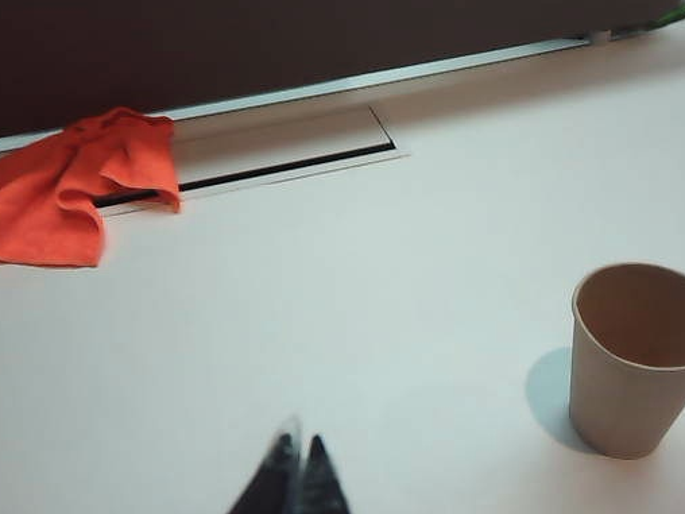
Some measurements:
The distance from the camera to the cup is 13.7in.
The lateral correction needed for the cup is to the right.
